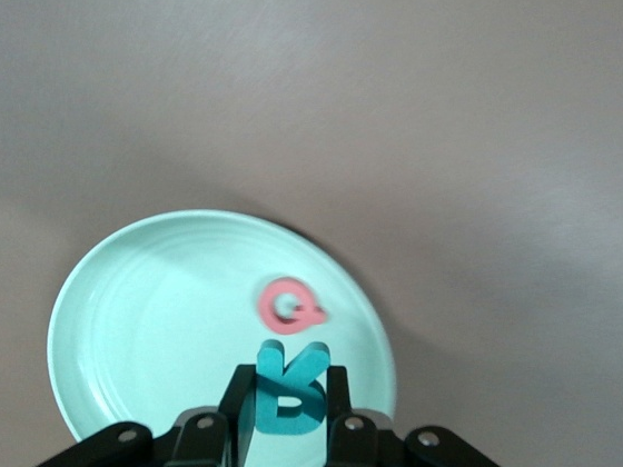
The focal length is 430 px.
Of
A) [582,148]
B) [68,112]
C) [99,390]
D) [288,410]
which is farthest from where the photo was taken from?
[99,390]

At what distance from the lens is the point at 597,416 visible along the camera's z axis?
25.3cm

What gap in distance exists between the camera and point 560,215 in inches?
8.94

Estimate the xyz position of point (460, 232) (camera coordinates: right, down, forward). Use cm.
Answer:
(8.1, 0.0, 23.5)

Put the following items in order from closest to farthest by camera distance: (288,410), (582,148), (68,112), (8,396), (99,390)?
(288,410) < (582,148) < (68,112) < (99,390) < (8,396)

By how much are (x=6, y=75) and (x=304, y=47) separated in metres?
0.165

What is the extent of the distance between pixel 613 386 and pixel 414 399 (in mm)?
116

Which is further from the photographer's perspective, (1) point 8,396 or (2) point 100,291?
(1) point 8,396

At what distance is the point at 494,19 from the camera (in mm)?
208

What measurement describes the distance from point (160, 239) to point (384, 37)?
0.159 meters

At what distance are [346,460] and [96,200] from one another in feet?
0.711

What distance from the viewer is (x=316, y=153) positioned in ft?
0.763

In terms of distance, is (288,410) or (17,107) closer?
(288,410)

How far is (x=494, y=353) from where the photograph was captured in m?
0.250

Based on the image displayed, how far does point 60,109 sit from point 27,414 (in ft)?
0.682

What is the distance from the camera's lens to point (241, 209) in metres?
0.244

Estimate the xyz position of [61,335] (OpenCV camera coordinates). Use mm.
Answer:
(-144, 59, 248)

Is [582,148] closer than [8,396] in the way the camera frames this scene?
Yes

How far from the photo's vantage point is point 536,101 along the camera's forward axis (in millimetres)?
215

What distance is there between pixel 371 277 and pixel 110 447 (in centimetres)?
16.6

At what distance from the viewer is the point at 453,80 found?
8.54 inches

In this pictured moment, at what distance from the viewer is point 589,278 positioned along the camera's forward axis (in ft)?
0.766

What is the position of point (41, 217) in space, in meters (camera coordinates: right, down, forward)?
(-0.161, -0.010, 0.257)
